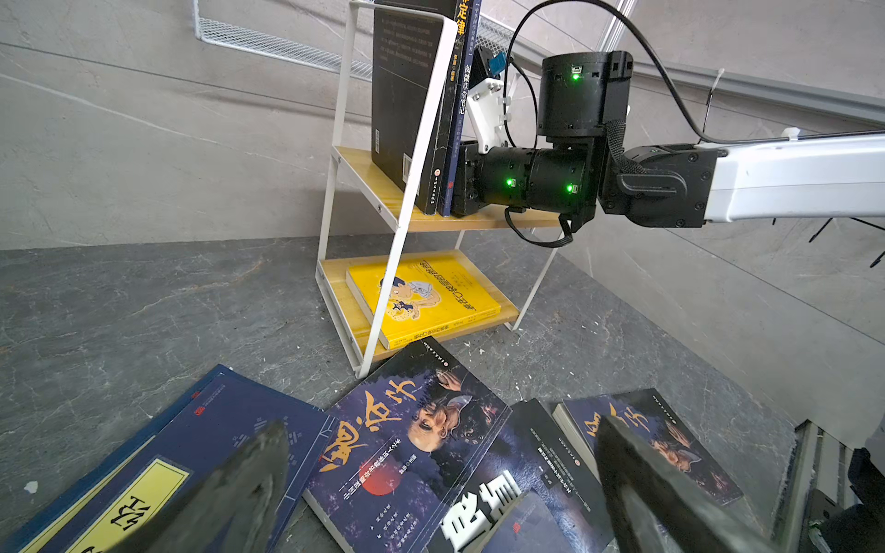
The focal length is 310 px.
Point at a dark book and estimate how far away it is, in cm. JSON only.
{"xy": [422, 419], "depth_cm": 33.7}
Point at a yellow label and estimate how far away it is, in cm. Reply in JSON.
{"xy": [149, 492], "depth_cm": 23.5}
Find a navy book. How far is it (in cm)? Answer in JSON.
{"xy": [235, 406], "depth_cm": 29.5}
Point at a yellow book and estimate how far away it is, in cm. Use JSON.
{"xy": [438, 300], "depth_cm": 47.3}
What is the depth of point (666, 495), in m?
0.06
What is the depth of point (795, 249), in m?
0.59
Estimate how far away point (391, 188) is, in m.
0.35
